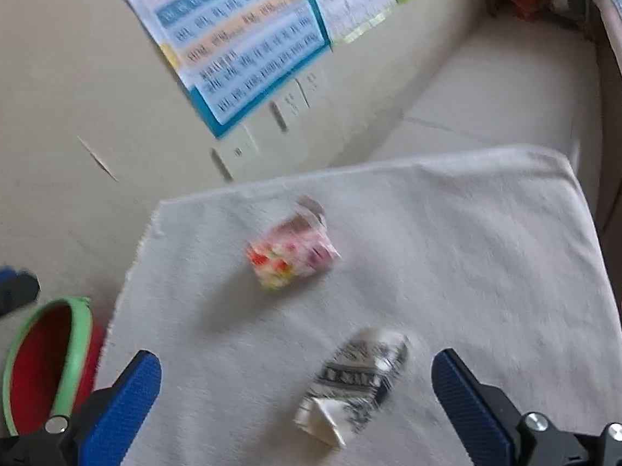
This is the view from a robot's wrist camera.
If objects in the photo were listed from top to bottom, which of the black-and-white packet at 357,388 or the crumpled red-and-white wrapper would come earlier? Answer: the crumpled red-and-white wrapper
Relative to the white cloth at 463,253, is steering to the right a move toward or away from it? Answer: toward
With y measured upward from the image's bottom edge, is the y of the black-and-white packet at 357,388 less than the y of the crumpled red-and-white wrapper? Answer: yes
